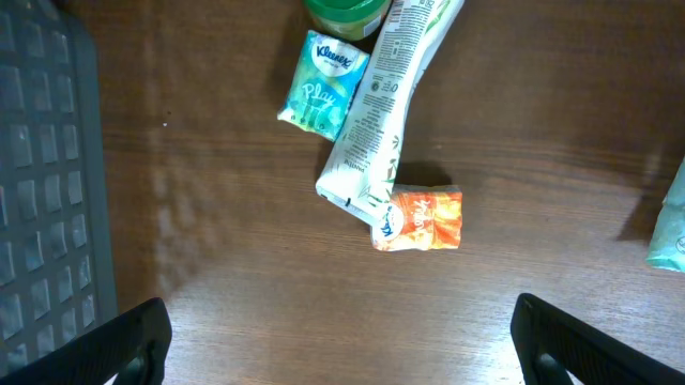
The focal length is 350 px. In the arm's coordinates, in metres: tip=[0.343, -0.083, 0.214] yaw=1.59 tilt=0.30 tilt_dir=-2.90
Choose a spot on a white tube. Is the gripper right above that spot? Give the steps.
White tube: pixel (355, 182)
Where the gripper would land: (358, 198)
Error right in the image ≈ -0.003 m
Error up in the image ≈ 0.012 m
Image right, in the arm's axes = (cos(yaw), sin(yaw)) = (cos(1.59), sin(1.59)) = (-0.019, 1.000)
Image up, in the arm's axes = (-sin(yaw), cos(yaw)) = (-1.000, -0.019)
Move = error right * image right + error up * image up = -0.003 * (-0.019, 1.000) + 0.012 * (-1.000, -0.019) = (-0.012, -0.003) m
New position = tip + move = (0.343, -0.083) + (-0.012, -0.003) = (0.331, -0.086) m
Length of the move = sqrt((-0.012)^2 + (-0.003)^2) = 0.012 m
Lined up (within 0.02 m)? 0.012 < 0.02, so yes
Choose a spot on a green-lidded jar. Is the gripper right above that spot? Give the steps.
Green-lidded jar: pixel (350, 17)
Where the gripper would land: (358, 198)
Error right in the image ≈ -0.007 m
Error up in the image ≈ 0.125 m
Image right, in the arm's axes = (cos(yaw), sin(yaw)) = (cos(1.59), sin(1.59)) = (-0.019, 1.000)
Image up, in the arm's axes = (-sin(yaw), cos(yaw)) = (-1.000, -0.019)
Move = error right * image right + error up * image up = -0.007 * (-0.019, 1.000) + 0.125 * (-1.000, -0.019) = (-0.125, -0.009) m
New position = tip + move = (0.343, -0.083) + (-0.125, -0.009) = (0.218, -0.092) m
Length of the move = sqrt((-0.125)^2 + (-0.009)^2) = 0.125 m
Lined up (within 0.02 m)? 0.125 >= 0.02, so no
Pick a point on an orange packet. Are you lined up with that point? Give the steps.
Orange packet: pixel (420, 226)
Where the gripper would land: (358, 198)
Error right in the image ≈ 0.052 m
Error up in the image ≈ -0.025 m
Image right, in the arm's axes = (cos(yaw), sin(yaw)) = (cos(1.59), sin(1.59)) = (-0.019, 1.000)
Image up, in the arm's axes = (-sin(yaw), cos(yaw)) = (-1.000, -0.019)
Move = error right * image right + error up * image up = 0.052 * (-0.019, 1.000) + (-0.025) * (-1.000, -0.019) = (0.024, 0.052) m
New position = tip + move = (0.343, -0.083) + (0.024, 0.052) = (0.367, -0.031) m
Length of the move = sqrt(0.024^2 + 0.052^2) = 0.057 m
Lined up (within 0.02 m)? 0.057 >= 0.02, so no
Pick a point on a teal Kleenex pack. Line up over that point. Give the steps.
Teal Kleenex pack: pixel (332, 64)
Where the gripper would land: (358, 198)
Error right in the image ≈ -0.023 m
Error up in the image ≈ 0.103 m
Image right, in the arm's axes = (cos(yaw), sin(yaw)) = (cos(1.59), sin(1.59)) = (-0.019, 1.000)
Image up, in the arm's axes = (-sin(yaw), cos(yaw)) = (-1.000, -0.019)
Move = error right * image right + error up * image up = -0.023 * (-0.019, 1.000) + 0.103 * (-1.000, -0.019) = (-0.103, -0.025) m
New position = tip + move = (0.343, -0.083) + (-0.103, -0.025) = (0.240, -0.108) m
Length of the move = sqrt((-0.103)^2 + (-0.025)^2) = 0.106 m
Lined up to begin with (within 0.02 m)? 0.106 >= 0.02, so no
